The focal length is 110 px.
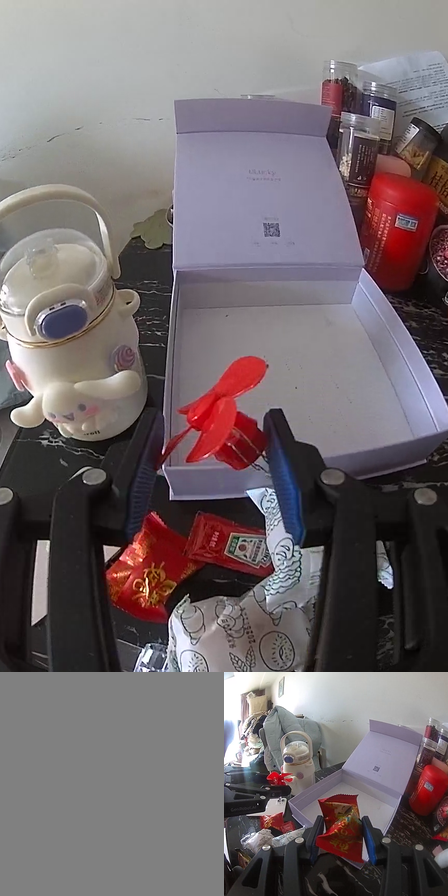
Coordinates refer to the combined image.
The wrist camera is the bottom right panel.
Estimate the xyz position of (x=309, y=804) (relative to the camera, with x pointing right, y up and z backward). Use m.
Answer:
(-0.080, -0.061, -0.333)

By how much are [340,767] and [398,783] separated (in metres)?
0.29

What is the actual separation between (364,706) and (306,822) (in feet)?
2.18

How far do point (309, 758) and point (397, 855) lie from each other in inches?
11.92

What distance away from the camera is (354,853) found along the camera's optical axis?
87 mm

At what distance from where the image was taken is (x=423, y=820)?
28.1 cm

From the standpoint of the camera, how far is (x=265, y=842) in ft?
0.60

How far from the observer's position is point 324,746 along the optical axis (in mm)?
983

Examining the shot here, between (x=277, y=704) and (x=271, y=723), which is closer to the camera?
(x=271, y=723)

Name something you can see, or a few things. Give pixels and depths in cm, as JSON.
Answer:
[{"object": "box", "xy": [362, 790], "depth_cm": 38.8}, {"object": "fan", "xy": [277, 777], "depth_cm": 17.7}]

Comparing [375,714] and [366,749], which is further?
[375,714]

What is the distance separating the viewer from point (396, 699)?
0.38m

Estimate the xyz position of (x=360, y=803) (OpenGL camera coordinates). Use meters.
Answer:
(0.077, -0.060, -0.344)

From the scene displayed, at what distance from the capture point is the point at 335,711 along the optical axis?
2.398ft

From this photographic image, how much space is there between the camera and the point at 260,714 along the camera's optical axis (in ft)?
5.58

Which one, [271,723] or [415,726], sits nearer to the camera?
[415,726]

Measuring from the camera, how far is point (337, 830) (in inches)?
3.43

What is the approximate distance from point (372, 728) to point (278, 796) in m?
0.45
